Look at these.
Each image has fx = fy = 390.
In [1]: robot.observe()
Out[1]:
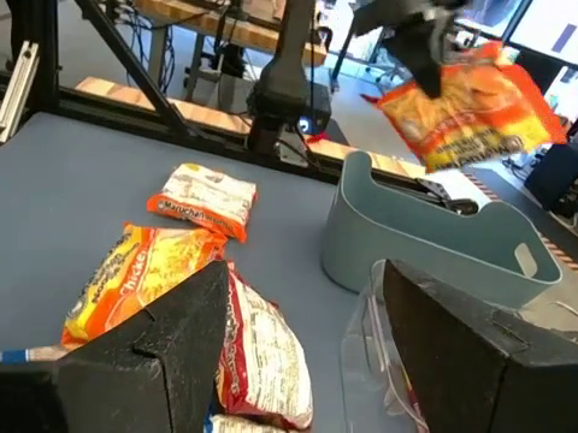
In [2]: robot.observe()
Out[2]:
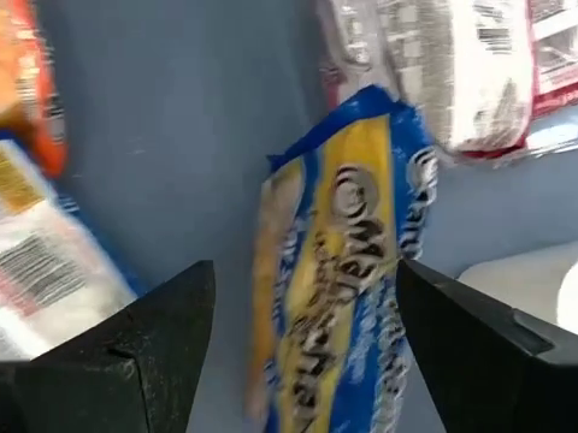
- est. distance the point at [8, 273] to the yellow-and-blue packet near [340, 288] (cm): 12.7
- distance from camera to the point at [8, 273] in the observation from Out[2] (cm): 14.8
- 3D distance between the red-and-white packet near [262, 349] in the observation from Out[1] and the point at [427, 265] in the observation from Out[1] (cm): 22.7
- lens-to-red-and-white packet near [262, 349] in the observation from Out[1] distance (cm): 29.9
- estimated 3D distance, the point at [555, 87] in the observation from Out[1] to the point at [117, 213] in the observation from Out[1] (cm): 523.8
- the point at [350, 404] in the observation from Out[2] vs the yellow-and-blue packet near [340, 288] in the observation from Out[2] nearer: point at [350, 404] in the observation from Out[2]
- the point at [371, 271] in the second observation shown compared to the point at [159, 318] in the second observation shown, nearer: point at [159, 318] in the second observation shown
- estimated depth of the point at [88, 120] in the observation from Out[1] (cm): 62.0
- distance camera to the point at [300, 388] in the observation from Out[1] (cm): 30.7
